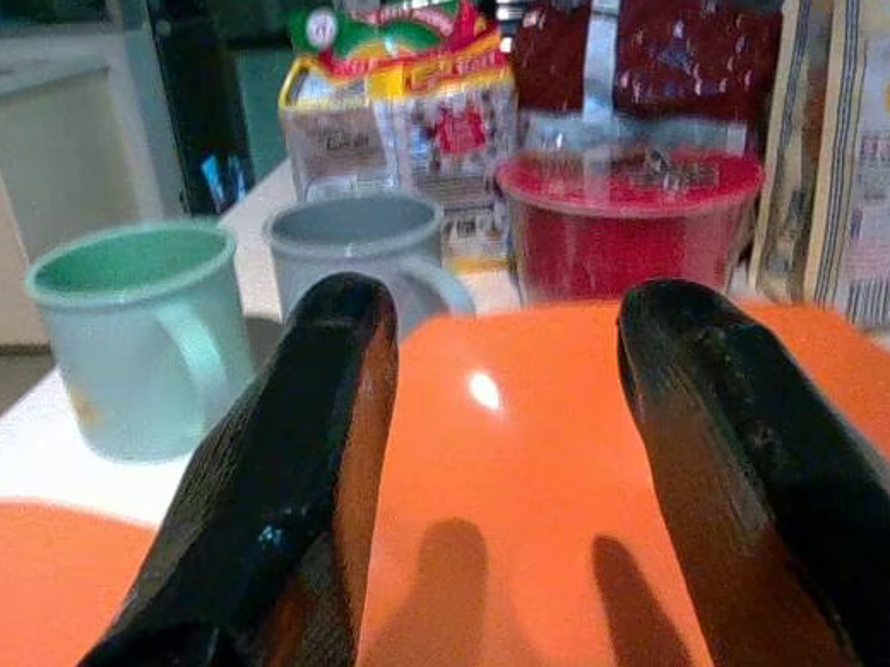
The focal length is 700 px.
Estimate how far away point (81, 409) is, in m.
0.28
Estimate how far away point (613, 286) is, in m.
0.32
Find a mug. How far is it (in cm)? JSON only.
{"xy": [139, 300], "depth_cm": 25.7}
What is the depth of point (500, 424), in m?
0.24
